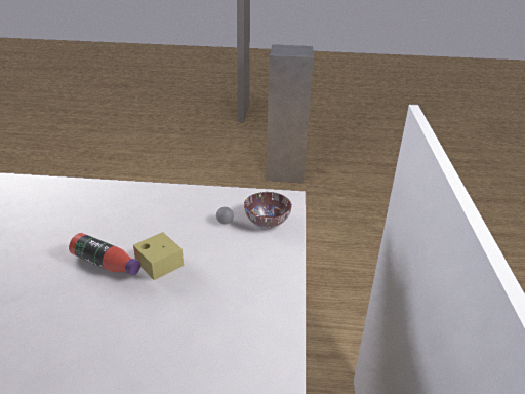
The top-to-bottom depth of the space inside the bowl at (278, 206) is 5 centimetres.
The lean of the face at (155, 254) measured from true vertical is 88 deg.
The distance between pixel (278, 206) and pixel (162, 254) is 31 centimetres.
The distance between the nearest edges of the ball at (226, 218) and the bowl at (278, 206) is 3 centimetres.
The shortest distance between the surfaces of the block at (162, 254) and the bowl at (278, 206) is 17 centimetres.
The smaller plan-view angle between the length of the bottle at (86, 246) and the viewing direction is 63 deg.
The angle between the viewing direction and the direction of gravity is 58 deg.
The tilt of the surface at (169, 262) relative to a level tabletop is 89 deg.
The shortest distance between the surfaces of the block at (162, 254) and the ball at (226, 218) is 13 centimetres.
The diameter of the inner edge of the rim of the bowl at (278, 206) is 10 centimetres.
